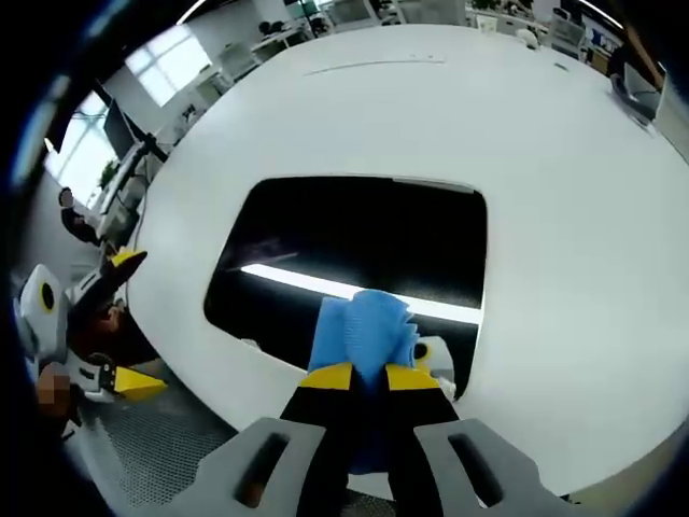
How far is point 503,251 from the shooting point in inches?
5.34

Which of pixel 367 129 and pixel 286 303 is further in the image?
pixel 367 129

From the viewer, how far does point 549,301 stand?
0.11 meters

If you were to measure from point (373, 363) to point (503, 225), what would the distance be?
13.3 cm

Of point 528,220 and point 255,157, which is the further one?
point 255,157

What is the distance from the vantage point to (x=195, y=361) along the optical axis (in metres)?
0.17

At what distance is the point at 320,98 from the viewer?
287 mm

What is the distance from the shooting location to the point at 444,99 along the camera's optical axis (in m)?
0.22

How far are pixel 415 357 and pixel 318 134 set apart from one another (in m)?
0.25

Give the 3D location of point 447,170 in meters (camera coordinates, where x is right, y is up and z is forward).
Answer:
(0.076, 0.079, 0.172)

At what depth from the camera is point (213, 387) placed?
5.91 inches

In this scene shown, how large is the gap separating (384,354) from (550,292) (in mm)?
124

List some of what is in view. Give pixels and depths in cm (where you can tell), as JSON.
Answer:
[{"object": "mirror", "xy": [355, 248]}, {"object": "cleaning cloth", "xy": [366, 329], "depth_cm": 10.7}]

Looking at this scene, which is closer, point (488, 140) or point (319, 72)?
point (488, 140)

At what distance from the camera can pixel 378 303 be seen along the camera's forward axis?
117 millimetres

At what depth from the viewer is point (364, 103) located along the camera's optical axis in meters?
0.25

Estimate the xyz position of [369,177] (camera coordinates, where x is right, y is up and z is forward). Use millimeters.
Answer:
(10, 72, 182)

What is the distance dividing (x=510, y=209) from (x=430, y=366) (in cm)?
13.1
